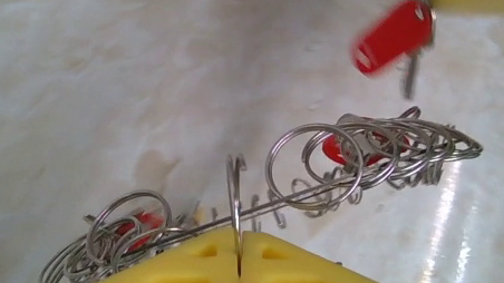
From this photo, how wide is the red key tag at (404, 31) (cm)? 1.9cm.
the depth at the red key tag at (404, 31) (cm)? 18.6cm.
